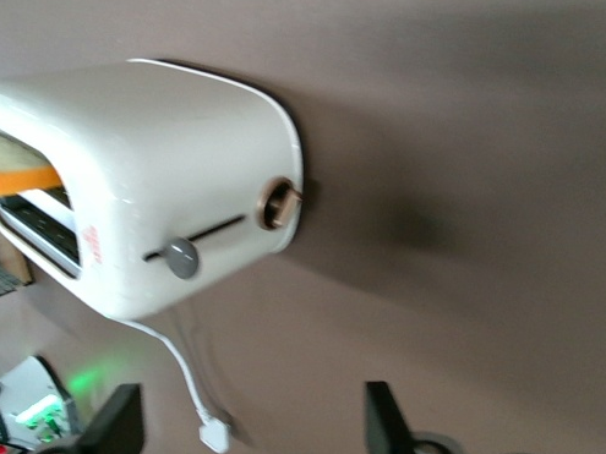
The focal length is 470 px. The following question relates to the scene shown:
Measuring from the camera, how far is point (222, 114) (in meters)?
0.312

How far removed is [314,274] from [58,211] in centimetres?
20.0

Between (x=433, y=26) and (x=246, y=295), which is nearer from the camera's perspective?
(x=433, y=26)

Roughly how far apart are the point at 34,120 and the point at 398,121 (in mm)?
223

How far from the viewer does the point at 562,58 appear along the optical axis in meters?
0.236

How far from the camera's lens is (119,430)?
12.1 cm

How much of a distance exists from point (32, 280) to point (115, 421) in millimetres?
902

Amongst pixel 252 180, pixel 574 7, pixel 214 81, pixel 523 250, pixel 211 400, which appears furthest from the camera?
pixel 211 400

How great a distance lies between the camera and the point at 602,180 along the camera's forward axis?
24.3 cm

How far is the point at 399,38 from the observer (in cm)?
28.4

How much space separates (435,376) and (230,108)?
0.243m

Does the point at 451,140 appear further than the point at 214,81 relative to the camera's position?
No

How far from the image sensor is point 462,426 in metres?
0.350

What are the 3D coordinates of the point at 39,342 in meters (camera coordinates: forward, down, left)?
(0.992, 0.248, 0.568)

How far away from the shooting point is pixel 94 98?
30.1 cm

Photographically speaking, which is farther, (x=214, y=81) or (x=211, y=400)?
(x=211, y=400)

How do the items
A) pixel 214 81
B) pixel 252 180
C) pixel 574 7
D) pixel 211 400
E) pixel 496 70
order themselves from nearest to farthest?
pixel 574 7, pixel 496 70, pixel 252 180, pixel 214 81, pixel 211 400

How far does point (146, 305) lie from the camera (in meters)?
0.284

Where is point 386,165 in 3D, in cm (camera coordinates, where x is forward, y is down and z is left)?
(31.8, -4.1, -5.5)

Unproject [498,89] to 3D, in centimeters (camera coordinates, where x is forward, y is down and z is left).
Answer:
(25.9, -7.5, -10.7)

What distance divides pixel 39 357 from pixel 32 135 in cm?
93.7

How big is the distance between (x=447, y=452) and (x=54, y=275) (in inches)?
11.98

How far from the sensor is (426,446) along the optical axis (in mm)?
103
